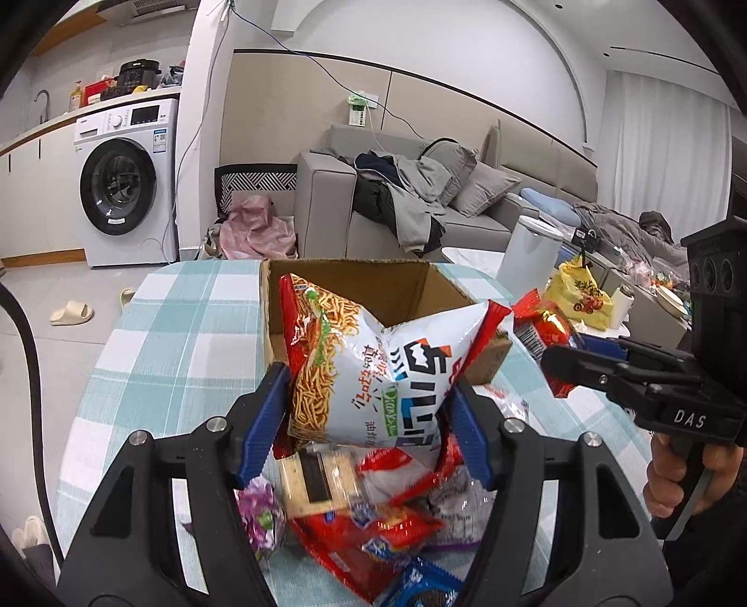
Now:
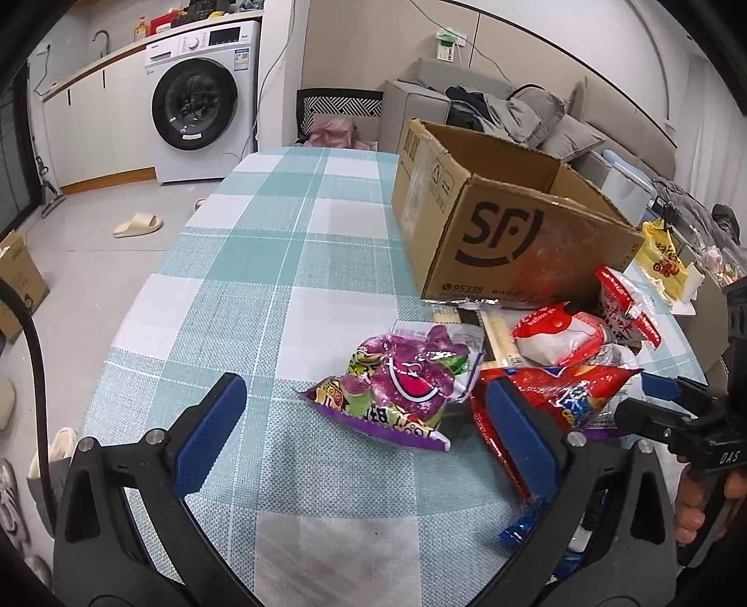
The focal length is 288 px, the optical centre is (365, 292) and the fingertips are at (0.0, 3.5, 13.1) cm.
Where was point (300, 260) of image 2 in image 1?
[181, 409]
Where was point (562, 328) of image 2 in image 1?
[404, 463]
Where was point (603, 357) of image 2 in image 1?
[456, 479]
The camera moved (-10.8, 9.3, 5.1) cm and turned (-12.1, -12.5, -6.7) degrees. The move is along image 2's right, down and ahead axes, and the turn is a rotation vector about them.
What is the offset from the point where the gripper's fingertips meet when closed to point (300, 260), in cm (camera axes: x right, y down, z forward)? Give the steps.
In image 1: (181, 409)
Lens distortion: too large to triangulate
Depth ≈ 31.6 cm
Right of the camera ≈ -7.3 cm
Down from the camera ≈ -3.6 cm
Offset = (right, down, depth) − fingertips = (-7.3, -3.6, 31.6) − (0.0, 3.5, 13.1) = (-7.3, -7.1, 18.5) cm
Between the fingers? no
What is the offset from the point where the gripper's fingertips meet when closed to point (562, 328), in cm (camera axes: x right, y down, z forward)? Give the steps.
In image 1: (404, 463)
Lens distortion: too large to triangulate
Depth ≈ 23.4 cm
Right of the camera ≈ 19.5 cm
Down from the camera ≈ 3.6 cm
Offset = (right, down, depth) − fingertips = (19.5, 3.6, 23.4) − (0.0, 3.5, 13.1) = (19.5, 0.1, 10.3) cm
Between the fingers? no
